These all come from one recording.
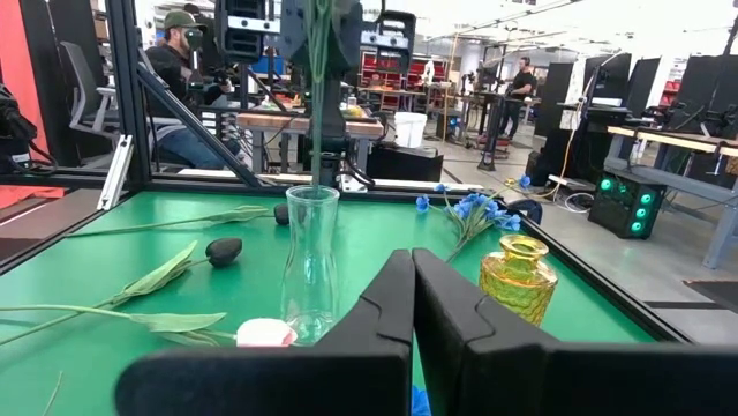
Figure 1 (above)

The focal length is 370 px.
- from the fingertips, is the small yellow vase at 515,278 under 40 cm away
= yes
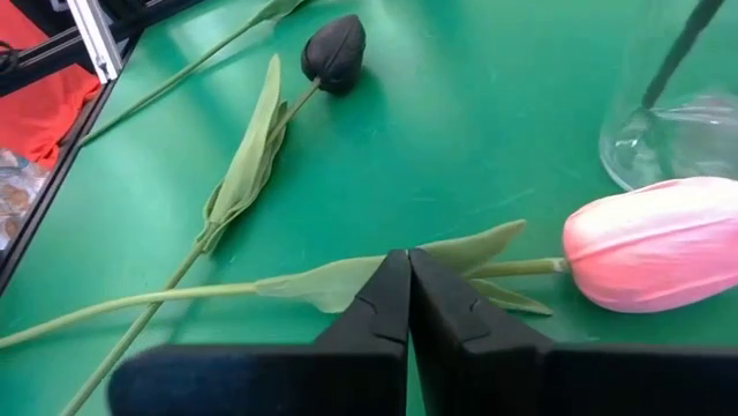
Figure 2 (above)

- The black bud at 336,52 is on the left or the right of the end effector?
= left
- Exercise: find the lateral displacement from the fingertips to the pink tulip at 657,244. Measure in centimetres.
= 6.1 to the right
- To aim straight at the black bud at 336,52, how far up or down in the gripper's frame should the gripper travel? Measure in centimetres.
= 6.2 up
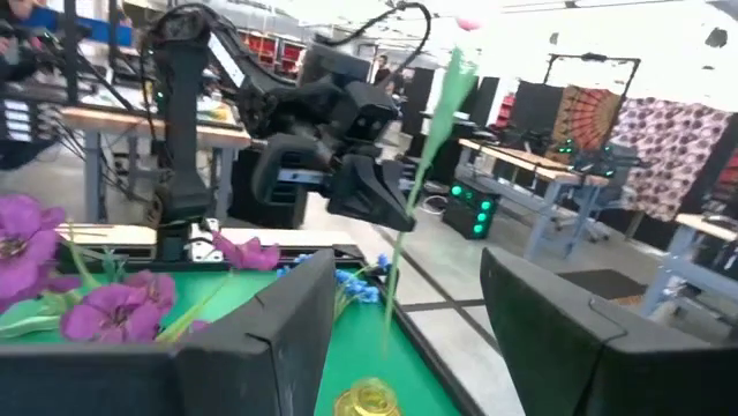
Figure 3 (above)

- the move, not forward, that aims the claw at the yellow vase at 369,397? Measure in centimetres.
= 0.9 to the left; 25.3 down
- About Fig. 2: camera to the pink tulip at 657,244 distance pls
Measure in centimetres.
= 9.1
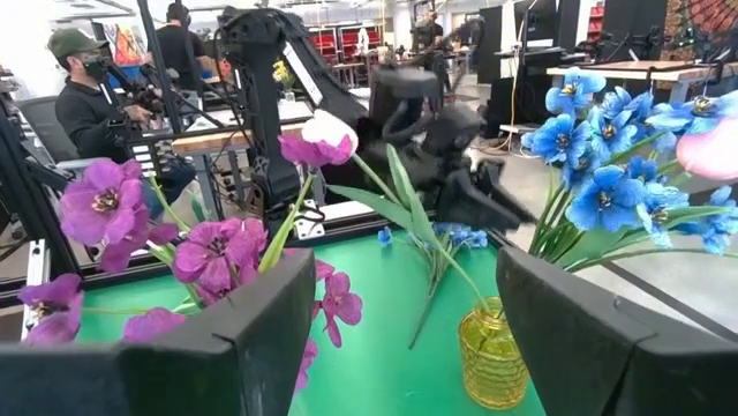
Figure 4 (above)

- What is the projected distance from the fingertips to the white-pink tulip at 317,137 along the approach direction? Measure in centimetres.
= 6.4
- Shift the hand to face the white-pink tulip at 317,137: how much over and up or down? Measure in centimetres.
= 3.2 to the left; 2.6 up
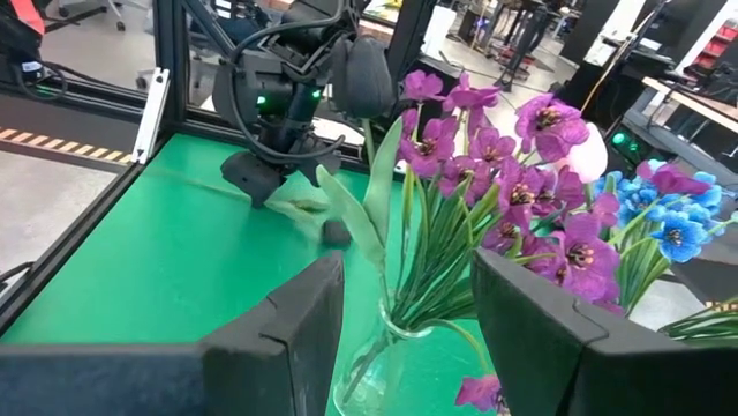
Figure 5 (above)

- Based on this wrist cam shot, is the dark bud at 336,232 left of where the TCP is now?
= yes
